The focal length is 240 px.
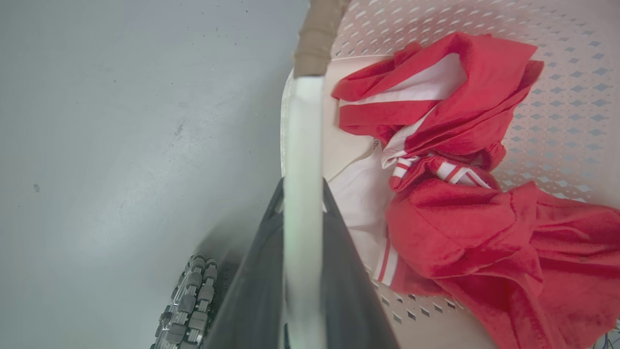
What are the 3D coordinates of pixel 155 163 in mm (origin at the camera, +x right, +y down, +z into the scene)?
(-262, -7, 402)

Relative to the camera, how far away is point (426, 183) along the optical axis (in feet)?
0.70

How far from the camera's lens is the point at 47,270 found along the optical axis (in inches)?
15.84

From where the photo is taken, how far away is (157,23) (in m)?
0.36

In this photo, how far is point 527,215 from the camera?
18.6 cm

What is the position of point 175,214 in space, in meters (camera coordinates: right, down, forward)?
(-0.243, 0.085, 0.429)

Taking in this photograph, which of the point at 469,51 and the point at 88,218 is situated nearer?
the point at 469,51

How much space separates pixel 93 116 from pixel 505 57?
1.729 feet

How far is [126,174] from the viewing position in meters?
0.40

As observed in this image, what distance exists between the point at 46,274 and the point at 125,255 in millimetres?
149

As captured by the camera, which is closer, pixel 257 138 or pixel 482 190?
pixel 482 190

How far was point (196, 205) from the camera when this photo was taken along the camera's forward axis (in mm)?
434

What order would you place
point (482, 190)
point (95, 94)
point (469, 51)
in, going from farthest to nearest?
point (95, 94), point (482, 190), point (469, 51)

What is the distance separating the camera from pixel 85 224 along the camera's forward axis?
1.312ft

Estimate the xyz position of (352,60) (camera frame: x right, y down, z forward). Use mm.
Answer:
(41, -99, 220)

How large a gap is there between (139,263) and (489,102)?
57.3 cm

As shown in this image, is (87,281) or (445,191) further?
(87,281)

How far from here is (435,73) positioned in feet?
0.61

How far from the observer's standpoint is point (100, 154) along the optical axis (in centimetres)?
38.1

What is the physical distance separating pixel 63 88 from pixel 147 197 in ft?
0.69

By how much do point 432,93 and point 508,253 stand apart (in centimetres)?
14.5

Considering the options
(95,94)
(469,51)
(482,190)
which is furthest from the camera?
(95,94)

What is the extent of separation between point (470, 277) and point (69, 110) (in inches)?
22.57
